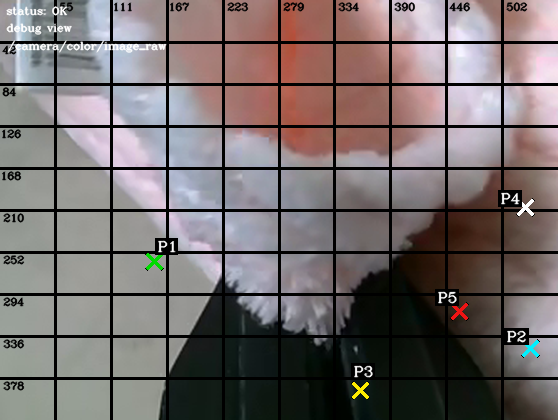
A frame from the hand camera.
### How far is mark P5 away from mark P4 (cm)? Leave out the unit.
1.4

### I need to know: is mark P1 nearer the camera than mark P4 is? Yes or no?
no

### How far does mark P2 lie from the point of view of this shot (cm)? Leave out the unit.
7.3

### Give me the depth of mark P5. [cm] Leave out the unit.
7.7

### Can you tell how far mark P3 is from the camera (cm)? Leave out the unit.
6.2

